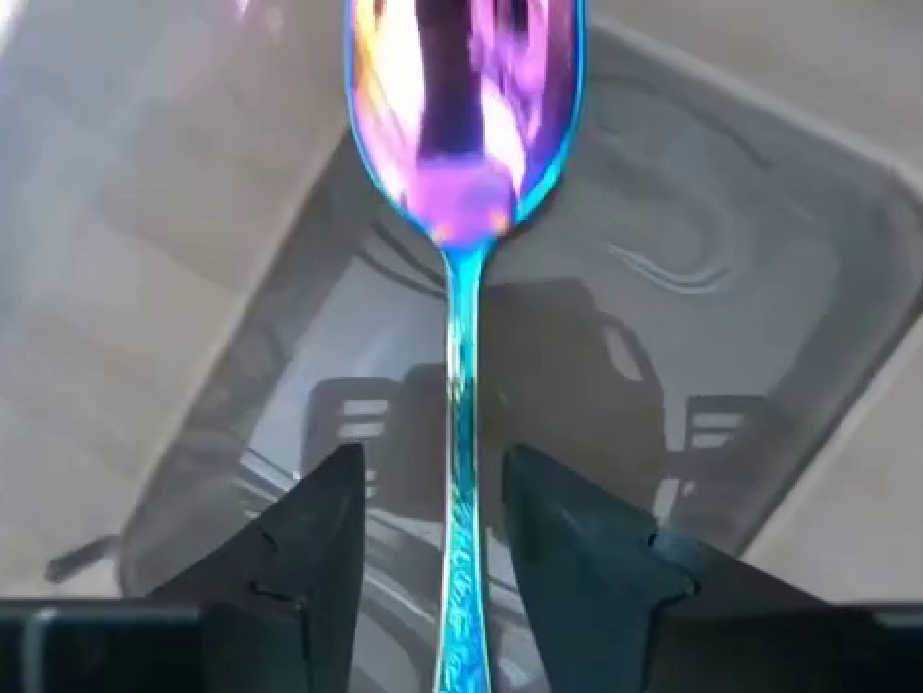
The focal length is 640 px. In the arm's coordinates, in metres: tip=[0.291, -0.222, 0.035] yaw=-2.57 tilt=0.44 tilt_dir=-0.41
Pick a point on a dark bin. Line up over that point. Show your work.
Dark bin: pixel (743, 275)
Spot straight below the gripper: (457, 450)
Error right in the image ≈ 0.055 m
Error up in the image ≈ 0.035 m
Image right, in the arm's axes = (cos(yaw), sin(yaw)) = (cos(-2.57), sin(-2.57)) = (-0.841, -0.541)
Image up, in the arm's axes = (-sin(yaw), cos(yaw)) = (0.541, -0.841)
Move = error right × image right + error up × image up = 0.055 × (-0.841, -0.541) + 0.035 × (0.541, -0.841) = (-0.027, -0.059) m
Goal = tip + move = (0.291, -0.222) + (-0.027, -0.059) = (0.264, -0.281) m
Length of the move = √((-0.027)² + (-0.059)²) = 0.065 m
Lined up already (within 0.02 m)? 0.065 ≥ 0.02, so no
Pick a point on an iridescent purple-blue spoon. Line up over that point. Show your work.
Iridescent purple-blue spoon: pixel (460, 136)
Spot straight below the gripper: (457, 450)
Error right in the image ≈ 0.002 m
Error up in the image ≈ 0.057 m
Image right, in the arm's axes = (cos(yaw), sin(yaw)) = (cos(-2.57), sin(-2.57)) = (-0.841, -0.541)
Image up, in the arm's axes = (-sin(yaw), cos(yaw)) = (0.541, -0.841)
Move = error right × image right + error up × image up = 0.002 × (-0.841, -0.541) + 0.057 × (0.541, -0.841) = (0.029, -0.049) m
Goal = tip + move = (0.291, -0.222) + (0.029, -0.049) = (0.320, -0.271) m
Length of the move = √(0.029² + (-0.049)²) = 0.057 m
Lined up already (within 0.02 m)? 0.057 ≥ 0.02, so no
